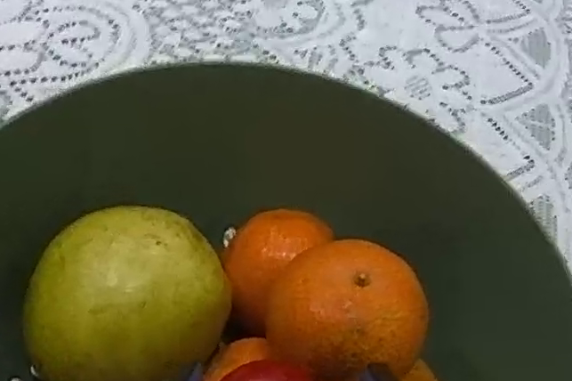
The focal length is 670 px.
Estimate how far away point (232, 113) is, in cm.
22.1
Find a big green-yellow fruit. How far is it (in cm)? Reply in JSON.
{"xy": [127, 302], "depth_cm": 18.6}
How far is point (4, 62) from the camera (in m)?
0.312
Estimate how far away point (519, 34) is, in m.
0.392
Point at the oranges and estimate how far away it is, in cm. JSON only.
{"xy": [348, 306], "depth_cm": 17.9}
